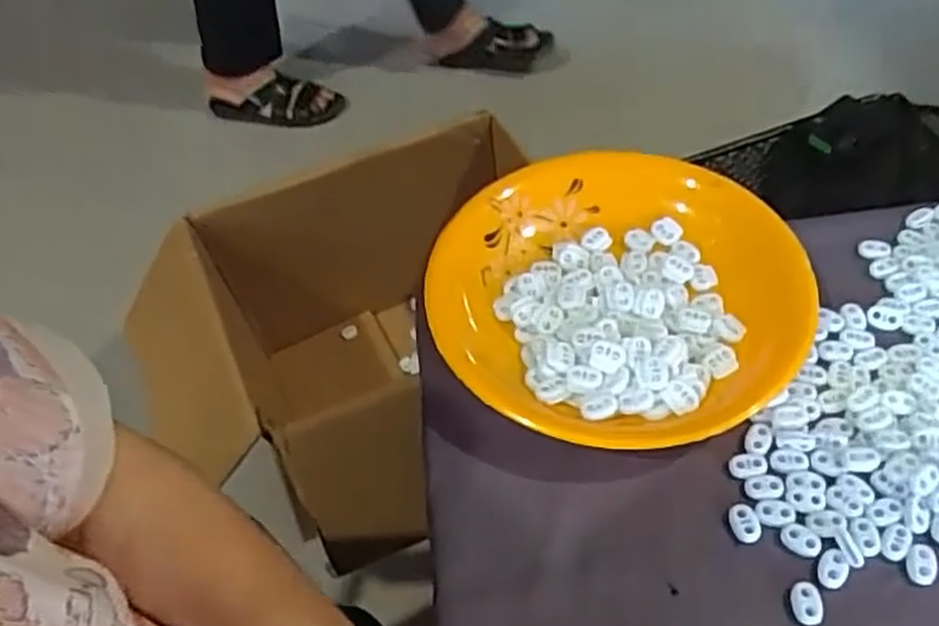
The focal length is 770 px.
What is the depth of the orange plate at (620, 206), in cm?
50.8
